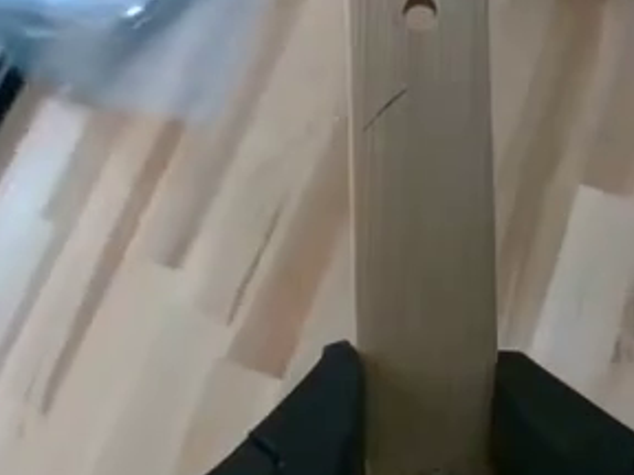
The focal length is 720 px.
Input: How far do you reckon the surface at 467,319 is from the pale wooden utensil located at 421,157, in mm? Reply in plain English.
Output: The direct distance between the surface at 467,319 and the pale wooden utensil located at 421,157 works out to 24 millimeters.
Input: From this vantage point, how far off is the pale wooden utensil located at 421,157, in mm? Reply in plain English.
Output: The distance from the camera to the pale wooden utensil located at 421,157 comes out to 99 millimeters.
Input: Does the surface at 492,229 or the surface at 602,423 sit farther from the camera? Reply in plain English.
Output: Given the surface at 492,229 and the surface at 602,423, the farther one from the lens is the surface at 492,229.
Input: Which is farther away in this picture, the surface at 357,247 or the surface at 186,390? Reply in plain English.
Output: Of the surface at 357,247 and the surface at 186,390, the one sitting further away is the surface at 186,390.
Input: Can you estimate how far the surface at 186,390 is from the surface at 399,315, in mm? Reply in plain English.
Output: The real-world distance between the surface at 399,315 and the surface at 186,390 is approximately 358 millimeters.
